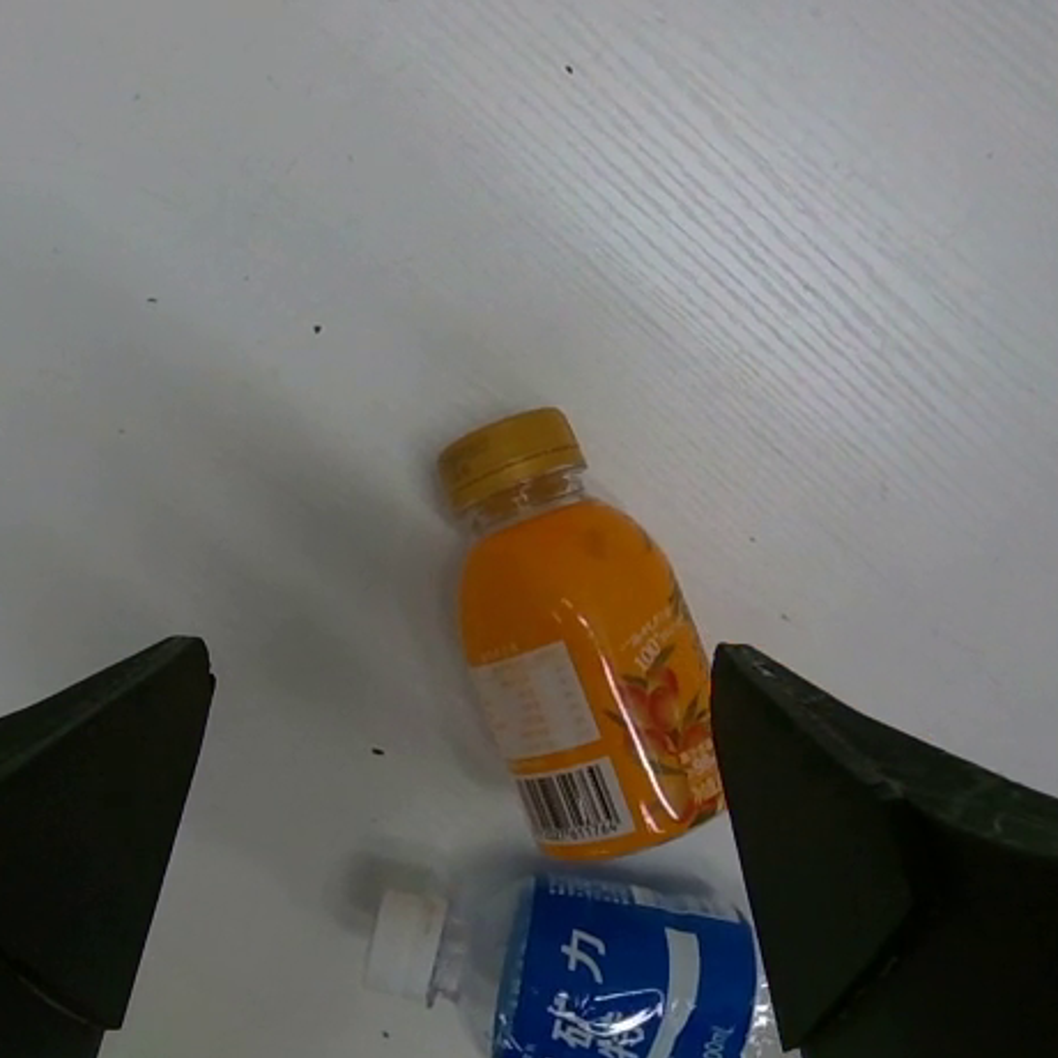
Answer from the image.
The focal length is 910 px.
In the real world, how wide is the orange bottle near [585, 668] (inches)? I'd say 2.3in.
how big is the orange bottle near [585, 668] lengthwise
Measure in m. Probably 0.116m.
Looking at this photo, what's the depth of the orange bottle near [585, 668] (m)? Roughly 0.224m.
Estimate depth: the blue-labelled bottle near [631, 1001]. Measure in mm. Approximately 254mm.
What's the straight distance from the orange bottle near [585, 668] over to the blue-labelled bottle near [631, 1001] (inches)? Looks like 4.1in.
